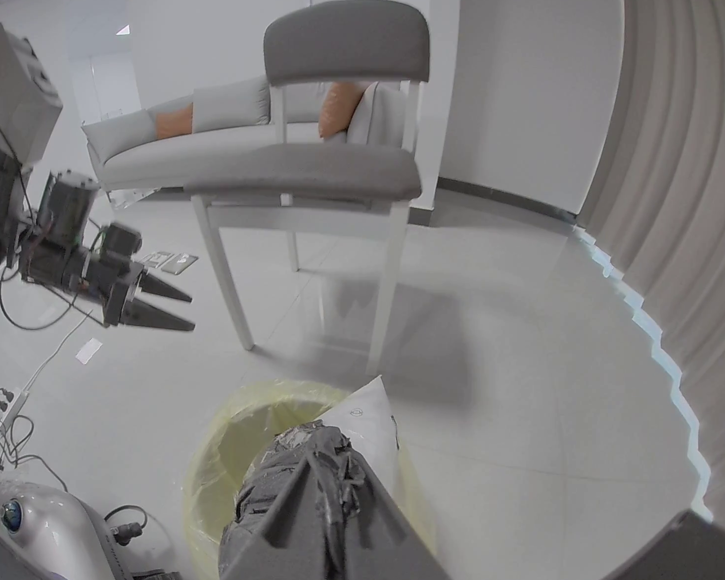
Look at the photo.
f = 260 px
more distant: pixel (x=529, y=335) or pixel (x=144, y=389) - pixel (x=529, y=335)
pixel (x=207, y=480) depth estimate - 7.8 inches
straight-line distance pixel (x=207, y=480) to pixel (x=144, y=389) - 19.1 inches
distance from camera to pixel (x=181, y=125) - 63.8 inches
